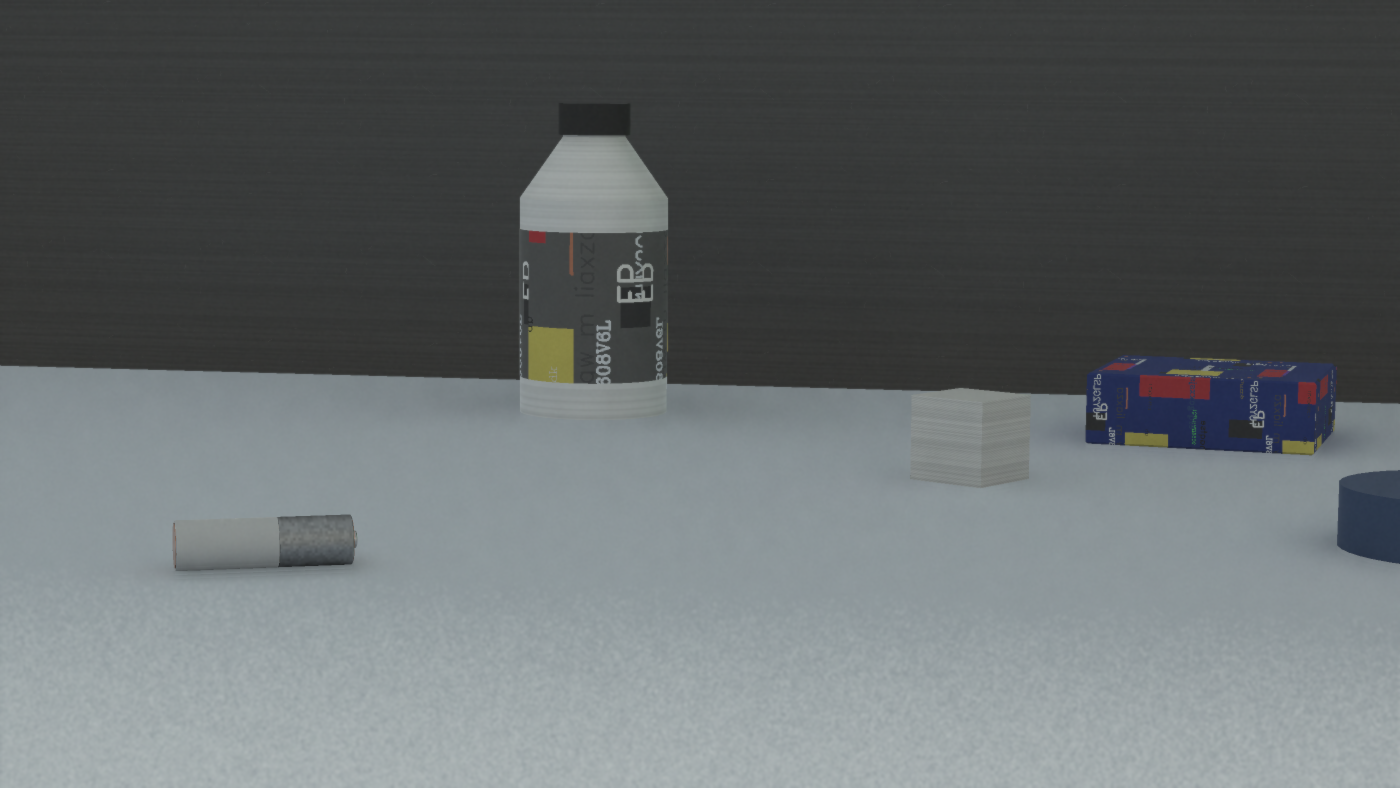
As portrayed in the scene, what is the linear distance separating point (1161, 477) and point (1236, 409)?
81mm

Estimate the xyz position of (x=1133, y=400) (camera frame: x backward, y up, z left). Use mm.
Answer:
(-1018, -2, -167)

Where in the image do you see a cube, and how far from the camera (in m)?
(970,437), 0.911 m

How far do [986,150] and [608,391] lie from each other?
32.2 centimetres

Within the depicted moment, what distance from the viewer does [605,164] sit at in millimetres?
1083

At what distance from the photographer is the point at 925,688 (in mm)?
607

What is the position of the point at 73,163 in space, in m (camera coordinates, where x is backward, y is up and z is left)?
(-1.402, 0.122, 0.332)

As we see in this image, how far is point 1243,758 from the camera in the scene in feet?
1.792

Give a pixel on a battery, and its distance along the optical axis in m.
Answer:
(263, 542), 0.743 m

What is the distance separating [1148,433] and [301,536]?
1.294ft

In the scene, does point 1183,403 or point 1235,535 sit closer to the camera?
point 1235,535

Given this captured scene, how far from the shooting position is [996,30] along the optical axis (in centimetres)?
131.5

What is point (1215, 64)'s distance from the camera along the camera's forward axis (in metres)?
1.299

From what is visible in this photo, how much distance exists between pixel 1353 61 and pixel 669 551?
2.093ft

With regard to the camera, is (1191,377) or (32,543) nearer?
(32,543)

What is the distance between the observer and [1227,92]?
1.300 meters

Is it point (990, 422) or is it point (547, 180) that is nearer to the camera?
point (990, 422)

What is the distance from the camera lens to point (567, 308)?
1.081 m

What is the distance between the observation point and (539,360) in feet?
3.577
